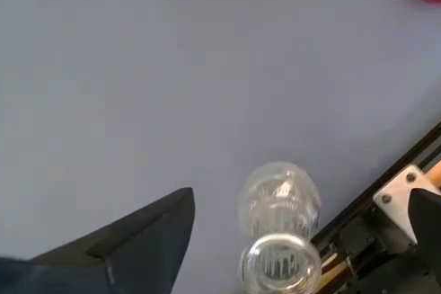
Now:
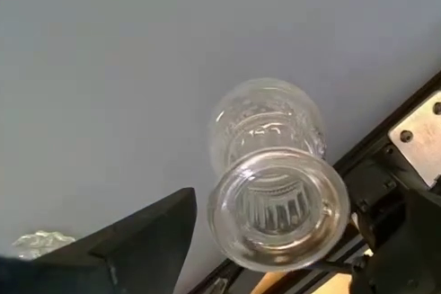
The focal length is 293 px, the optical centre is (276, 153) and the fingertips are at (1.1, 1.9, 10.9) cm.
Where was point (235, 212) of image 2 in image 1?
[255, 267]
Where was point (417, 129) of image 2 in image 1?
[394, 193]
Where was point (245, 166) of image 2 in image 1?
[261, 238]
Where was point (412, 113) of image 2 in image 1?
[391, 181]
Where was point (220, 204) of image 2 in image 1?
[247, 263]
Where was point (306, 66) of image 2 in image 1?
[309, 147]
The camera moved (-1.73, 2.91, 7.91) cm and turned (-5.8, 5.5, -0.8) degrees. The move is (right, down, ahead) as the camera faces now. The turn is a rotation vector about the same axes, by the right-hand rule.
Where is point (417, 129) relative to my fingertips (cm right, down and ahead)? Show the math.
Match in image 1: (394, 193)
Lens distortion: small
Without the rotation = (394, 193) rotated by (5.8, -5.5, 0.8) degrees = (361, 164)
Parallax in x = 361 - 417 = -56 px
Pixels from centre = 361 - 276 = 85 px
Depth = (focal length × move right - pixels from centre × move ahead) / parallax = (293 × (-1.73) - 85 × 7.91) / (-56) = (-506.89 - 672.35) / (-56) = -1179.24 / (-56) = 21.1 cm
Right of the camera = (x - centre x) × depth / focal length = (417 - 276) × 21.1 / 293 = 10.2 cm
Down from the camera = (y - centre y) × depth / focal length = (129 - 153) × 21.1 / 293 = -1.7 cm
Offset = (right, down, depth) - fingertips = (10.2, -1.7, 21.1) - (1.1, 1.9, 10.9) = (9.1, -3.6, 10.2) cm
Is that point where the fingertips would close? no
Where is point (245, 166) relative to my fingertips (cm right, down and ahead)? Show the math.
Match in image 1: (261, 238)
Lens distortion: small
Without the rotation = (261, 238) rotated by (5.8, -5.5, 0.8) degrees = (232, 207)
Parallax in y = 207 - 166 = 41 px
Pixels from centre = 207 - 153 = 54 px
Depth = (focal length × move down - pixels from centre × move ahead) / parallax = (293 × 2.91 - 54 × 7.91) / 41 = (852.63 - 427.14) / 41 = 425.49 / 41 = 10.4 cm
Right of the camera = (x - centre x) × depth / focal length = (245 - 276) × 10.4 / 293 = -1.1 cm
Down from the camera = (y - centre y) × depth / focal length = (166 - 153) × 10.4 / 293 = 0.5 cm
Offset = (right, down, depth) - fingertips = (-1.1, 0.5, 10.4) - (1.1, 1.9, 10.9) = (-2.2, -1.4, -0.5) cm
Is that point where the fingertips would close? maybe
